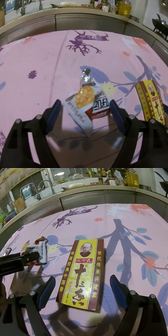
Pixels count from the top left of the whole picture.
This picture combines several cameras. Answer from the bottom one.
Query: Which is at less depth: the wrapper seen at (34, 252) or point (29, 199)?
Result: wrapper seen at (34, 252)
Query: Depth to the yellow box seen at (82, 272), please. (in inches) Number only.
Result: 4.3
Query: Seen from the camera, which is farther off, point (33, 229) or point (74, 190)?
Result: point (74, 190)
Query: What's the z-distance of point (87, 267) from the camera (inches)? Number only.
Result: 4.4
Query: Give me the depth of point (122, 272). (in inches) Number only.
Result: 4.7
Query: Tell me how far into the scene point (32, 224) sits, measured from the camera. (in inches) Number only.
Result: 18.0
